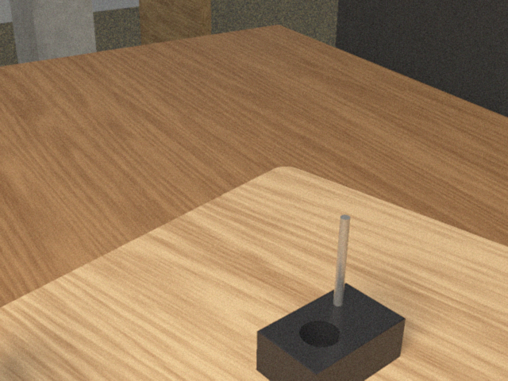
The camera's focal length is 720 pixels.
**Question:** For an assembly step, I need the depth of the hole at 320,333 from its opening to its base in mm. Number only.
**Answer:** 15

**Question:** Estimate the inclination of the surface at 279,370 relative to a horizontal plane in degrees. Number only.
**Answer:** 90

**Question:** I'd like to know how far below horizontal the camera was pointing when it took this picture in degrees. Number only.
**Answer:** 28

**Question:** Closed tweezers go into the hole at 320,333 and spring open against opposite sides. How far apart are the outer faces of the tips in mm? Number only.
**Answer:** 22

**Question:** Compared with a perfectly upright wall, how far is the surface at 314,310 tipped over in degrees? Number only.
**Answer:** 90

